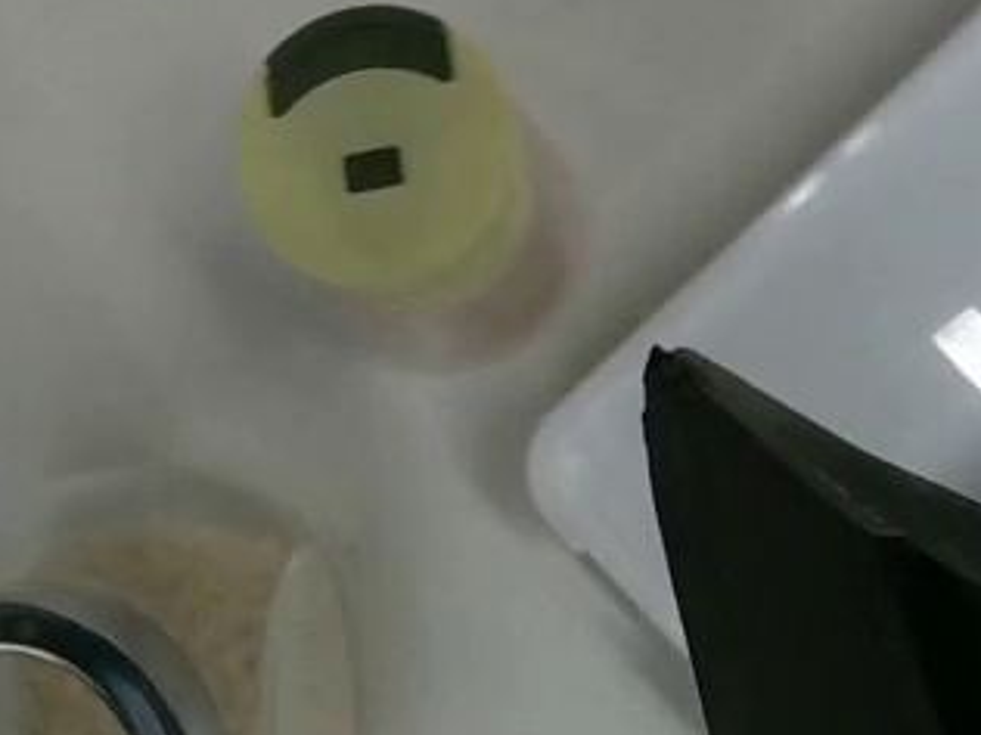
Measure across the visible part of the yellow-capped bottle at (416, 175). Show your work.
Actual size: about 4.2 cm
Edge pixels: (315, 277), (504, 88)
Size in the image = sqrt((504 - 315)^2 + (277 - 88)^2) = 267 px
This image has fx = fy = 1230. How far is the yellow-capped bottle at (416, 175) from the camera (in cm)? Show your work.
Distance from the camera = focal length * actual size / size in the image = 1230 * 4.2 / 267 = 19.3 cm
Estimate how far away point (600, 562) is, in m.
0.26
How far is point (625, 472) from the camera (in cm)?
26.5
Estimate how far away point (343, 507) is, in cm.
28.9
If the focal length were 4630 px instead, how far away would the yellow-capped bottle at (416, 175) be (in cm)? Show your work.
Distance from the camera = focal length * actual size / size in the image = 4630 * 4.2 / 267 = 72.8 cm
